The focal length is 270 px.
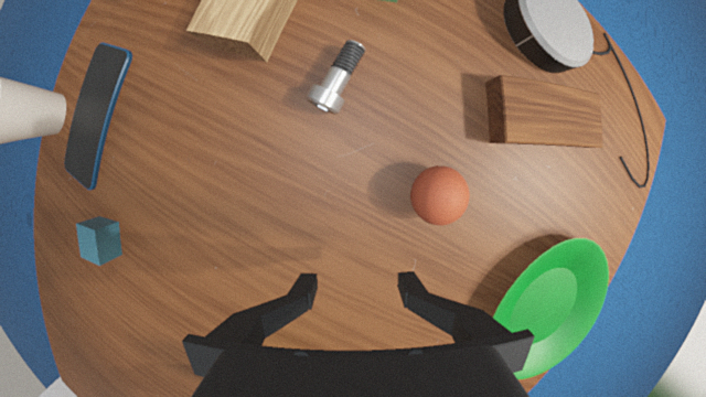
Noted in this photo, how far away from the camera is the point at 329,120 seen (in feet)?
0.612

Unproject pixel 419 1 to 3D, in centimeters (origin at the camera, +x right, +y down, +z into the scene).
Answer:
(5.2, -15.5, 17.0)

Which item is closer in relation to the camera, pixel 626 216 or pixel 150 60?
pixel 150 60

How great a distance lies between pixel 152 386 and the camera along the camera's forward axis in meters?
0.237

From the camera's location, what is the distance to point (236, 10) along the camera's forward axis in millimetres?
134

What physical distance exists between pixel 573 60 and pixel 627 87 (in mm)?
143

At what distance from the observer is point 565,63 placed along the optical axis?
14.6cm

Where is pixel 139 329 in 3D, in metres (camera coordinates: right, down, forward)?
(-0.246, 0.151, 0.219)

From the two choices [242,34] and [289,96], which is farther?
[289,96]

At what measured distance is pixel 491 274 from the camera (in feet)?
0.675

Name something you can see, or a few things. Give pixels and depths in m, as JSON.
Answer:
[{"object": "bolt", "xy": [337, 78], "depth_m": 0.163}, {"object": "block", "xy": [542, 114], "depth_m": 0.159}, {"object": "phone", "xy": [95, 113], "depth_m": 0.173}, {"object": "plate", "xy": [556, 301], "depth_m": 0.208}, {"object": "can", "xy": [549, 33], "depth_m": 0.140}, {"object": "ball", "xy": [439, 195], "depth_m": 0.156}]

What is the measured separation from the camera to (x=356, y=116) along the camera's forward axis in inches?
7.32

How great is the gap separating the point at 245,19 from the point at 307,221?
14.7 centimetres

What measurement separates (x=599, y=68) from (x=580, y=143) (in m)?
0.114

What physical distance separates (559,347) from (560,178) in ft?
0.621

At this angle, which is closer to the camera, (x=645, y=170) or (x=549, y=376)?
(x=645, y=170)

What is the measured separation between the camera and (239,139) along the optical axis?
7.41 inches

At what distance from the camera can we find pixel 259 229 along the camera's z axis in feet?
0.653
